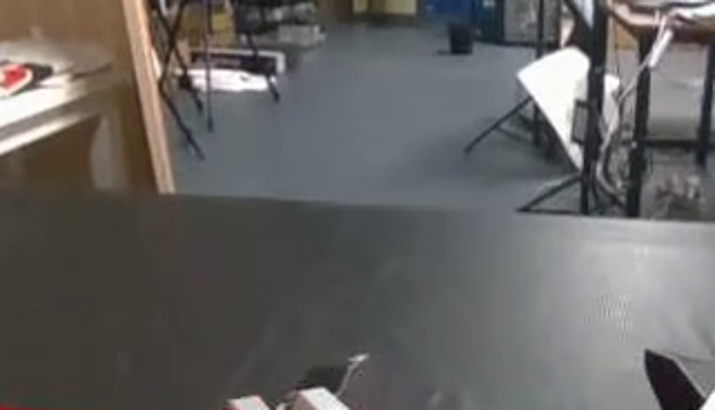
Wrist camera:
At what distance from the camera does the surface at [431, 88] appear? About 15.4 ft
What's the z-distance of the surface at [680, 23] from the camera? About 6.1 ft
depth of the surface at [157, 188] About 3.9 ft
what depth is the surface at [459, 237] at About 1.9 ft
How far is the surface at [18, 85] from me, looking through this camera? About 3.6 ft
Give me the range from the camera to the surface at [439, 125]. About 12.8 ft
